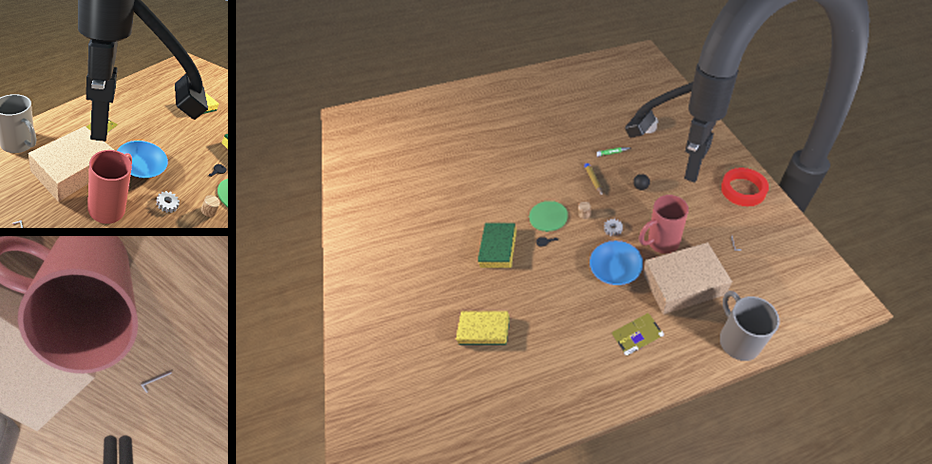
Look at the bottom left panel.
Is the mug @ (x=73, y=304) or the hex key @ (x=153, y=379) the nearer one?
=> The mug.
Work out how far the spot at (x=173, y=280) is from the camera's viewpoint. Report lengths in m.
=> 0.271 metres.
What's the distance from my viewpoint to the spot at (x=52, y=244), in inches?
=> 9.9 inches.
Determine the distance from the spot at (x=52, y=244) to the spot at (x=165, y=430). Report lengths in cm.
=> 27.1 centimetres.
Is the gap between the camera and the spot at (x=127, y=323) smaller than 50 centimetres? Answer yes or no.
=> Yes.
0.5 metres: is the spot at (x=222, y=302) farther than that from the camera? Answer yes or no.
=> No.
